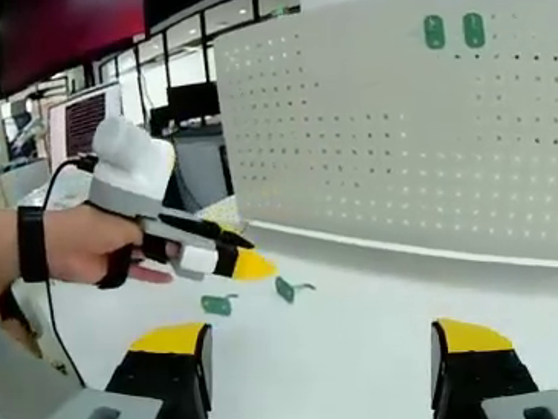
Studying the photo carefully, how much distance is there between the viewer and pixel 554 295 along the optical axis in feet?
0.916

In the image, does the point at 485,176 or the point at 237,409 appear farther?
the point at 485,176

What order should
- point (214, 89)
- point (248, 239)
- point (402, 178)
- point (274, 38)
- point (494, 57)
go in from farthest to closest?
1. point (214, 89)
2. point (248, 239)
3. point (274, 38)
4. point (402, 178)
5. point (494, 57)

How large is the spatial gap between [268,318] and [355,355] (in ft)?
0.391

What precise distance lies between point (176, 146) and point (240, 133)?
208.1 centimetres

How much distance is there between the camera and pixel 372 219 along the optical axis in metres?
0.480

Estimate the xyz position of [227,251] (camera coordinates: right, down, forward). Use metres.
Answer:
(-0.046, 0.037, 0.282)

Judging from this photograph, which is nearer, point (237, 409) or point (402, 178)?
point (237, 409)

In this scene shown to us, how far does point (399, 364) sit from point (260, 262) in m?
0.168

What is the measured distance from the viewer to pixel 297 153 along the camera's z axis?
518 mm

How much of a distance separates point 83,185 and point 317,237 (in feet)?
1.936

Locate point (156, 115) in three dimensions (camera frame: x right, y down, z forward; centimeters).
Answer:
(-117.1, -84.8, 280.4)

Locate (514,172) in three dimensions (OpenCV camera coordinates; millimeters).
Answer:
(292, -40, 325)

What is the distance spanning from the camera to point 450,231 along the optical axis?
0.410 m

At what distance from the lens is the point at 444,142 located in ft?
1.215

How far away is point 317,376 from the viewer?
0.930ft

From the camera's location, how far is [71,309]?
42.1 centimetres

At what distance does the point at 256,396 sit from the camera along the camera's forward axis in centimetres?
26.9

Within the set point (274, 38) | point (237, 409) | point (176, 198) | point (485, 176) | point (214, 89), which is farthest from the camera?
point (214, 89)

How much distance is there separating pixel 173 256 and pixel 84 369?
0.724 feet

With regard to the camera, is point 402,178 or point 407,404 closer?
point 407,404

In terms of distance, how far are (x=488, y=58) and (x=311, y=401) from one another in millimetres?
416

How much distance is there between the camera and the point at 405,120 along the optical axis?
1.278ft
